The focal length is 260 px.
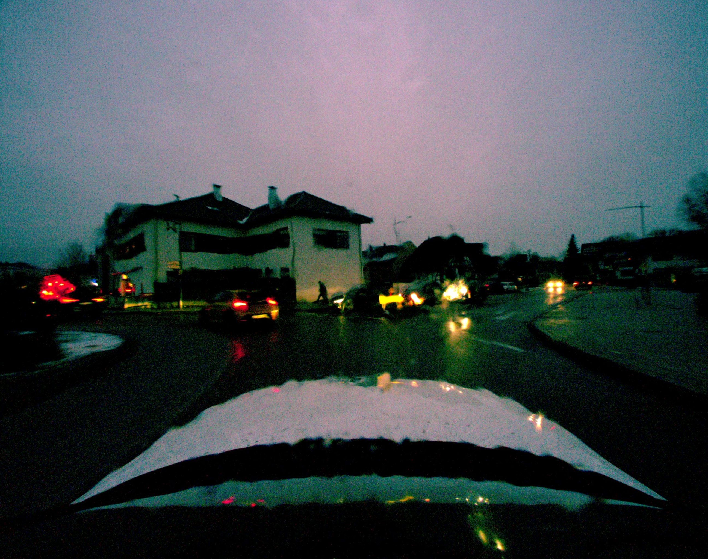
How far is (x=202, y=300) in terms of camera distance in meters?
19.4

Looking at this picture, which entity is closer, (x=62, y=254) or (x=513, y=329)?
(x=513, y=329)

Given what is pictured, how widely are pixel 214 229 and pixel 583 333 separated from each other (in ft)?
88.1

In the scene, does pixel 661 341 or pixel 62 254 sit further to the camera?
pixel 62 254

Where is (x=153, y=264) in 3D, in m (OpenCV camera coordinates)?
(-16.27, -1.06, 20.96)

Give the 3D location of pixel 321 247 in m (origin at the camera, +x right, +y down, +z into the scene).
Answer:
(-3.33, -2.60, 23.19)

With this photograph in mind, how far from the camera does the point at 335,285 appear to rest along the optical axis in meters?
24.0

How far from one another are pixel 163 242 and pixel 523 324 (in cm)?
2533

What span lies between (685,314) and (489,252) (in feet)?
151

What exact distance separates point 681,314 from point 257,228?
2745 cm

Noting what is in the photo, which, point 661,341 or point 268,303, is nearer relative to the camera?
point 661,341

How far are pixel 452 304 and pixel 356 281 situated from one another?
10.2 metres

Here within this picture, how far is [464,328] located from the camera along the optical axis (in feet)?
28.6

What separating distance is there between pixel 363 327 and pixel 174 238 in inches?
821

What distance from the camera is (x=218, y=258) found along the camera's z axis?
24784 millimetres

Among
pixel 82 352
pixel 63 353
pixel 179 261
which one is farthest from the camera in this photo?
pixel 179 261

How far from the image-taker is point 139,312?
56.8 feet

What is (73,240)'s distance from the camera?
30.9 meters

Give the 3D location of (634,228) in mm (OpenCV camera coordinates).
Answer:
(26436, -4672, 25396)

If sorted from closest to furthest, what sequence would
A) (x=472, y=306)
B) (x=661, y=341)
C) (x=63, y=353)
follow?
(x=63, y=353) < (x=661, y=341) < (x=472, y=306)

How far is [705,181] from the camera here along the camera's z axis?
521 inches

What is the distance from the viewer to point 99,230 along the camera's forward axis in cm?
3242

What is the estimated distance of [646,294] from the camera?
25.0 meters
